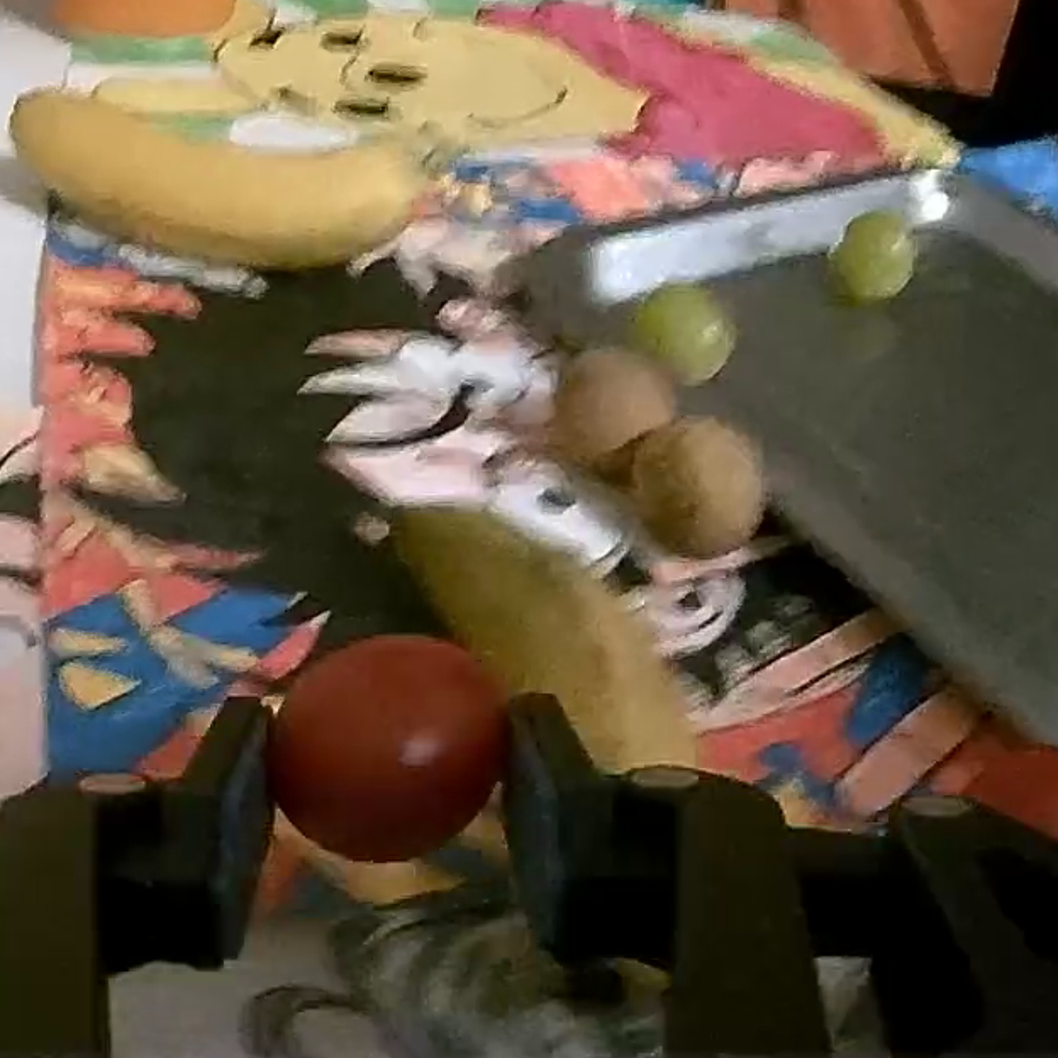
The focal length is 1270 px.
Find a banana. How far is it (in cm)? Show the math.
Position in the image: (151, 185)
Edges: (200, 257), (219, 144)
Size in the image = √((219 − 200)² + (257 − 144)²) = 115 px
Real size ≈ 3.1 cm
Depth = focal length × real size ÷ size in the image = 1270 × 3.1 ÷ 115 = 34.2 cm
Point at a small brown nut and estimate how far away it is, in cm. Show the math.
Position in the image: (697, 484)
Edges: (684, 420), (712, 556)
Size in the image = √((712 − 684)² + (556 − 420)²) = 139 px
Real size ≈ 2.8 cm
Depth = focal length × real size ÷ size in the image = 1270 × 2.8 ÷ 139 = 25.6 cm
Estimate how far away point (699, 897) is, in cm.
8.6
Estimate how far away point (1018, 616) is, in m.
0.246
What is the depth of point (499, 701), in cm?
15.4
